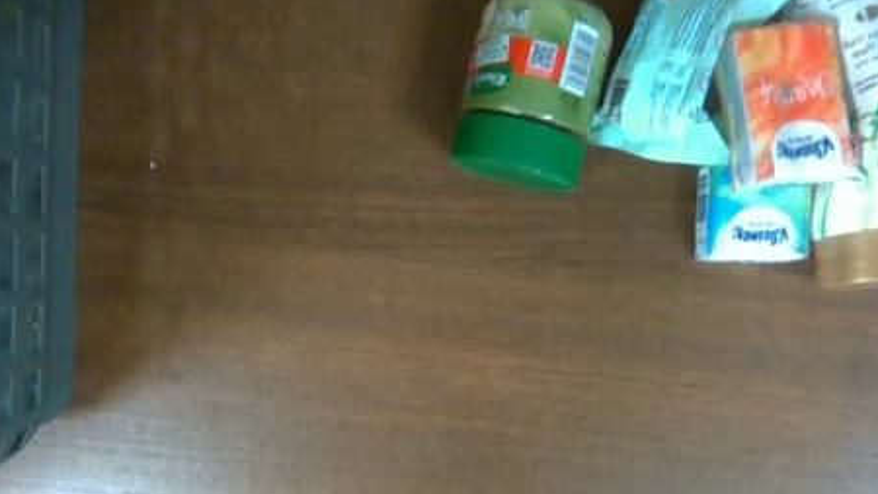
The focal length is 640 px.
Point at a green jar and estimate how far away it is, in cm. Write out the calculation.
Pixel: (533, 81)
Endpoints: (470, 70), (596, 101)
Size in the image = sqrt((596 - 470)^2 + (101 - 70)^2) = 130 px
Physical size: about 6.4 cm
Depth = focal length * physical size / size in the image = 640 * 6.4 / 130 = 31.5 cm
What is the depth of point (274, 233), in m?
0.38
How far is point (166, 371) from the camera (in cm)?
38.7
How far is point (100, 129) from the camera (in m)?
0.38
